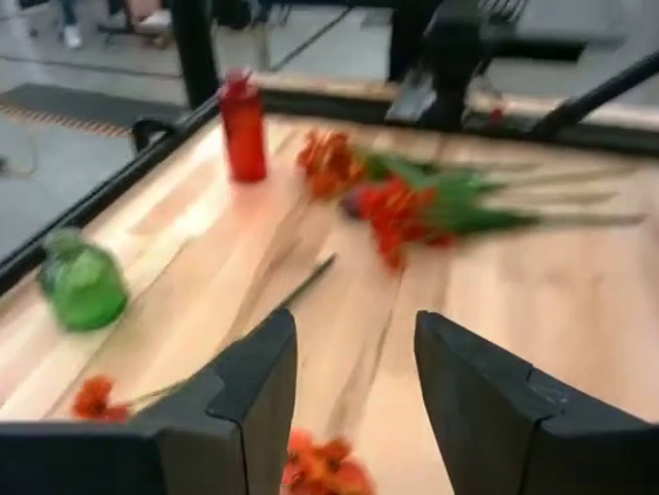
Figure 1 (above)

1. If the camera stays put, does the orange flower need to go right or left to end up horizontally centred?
Right.
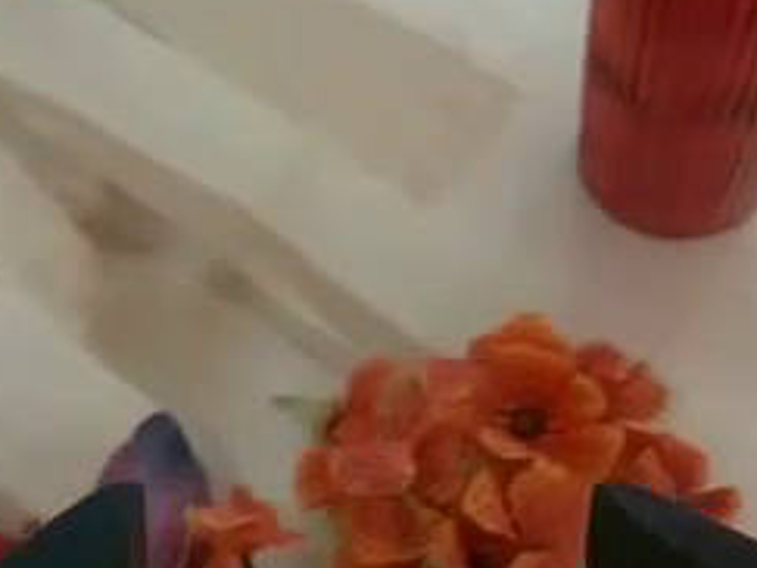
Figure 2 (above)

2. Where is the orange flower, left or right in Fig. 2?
Right.
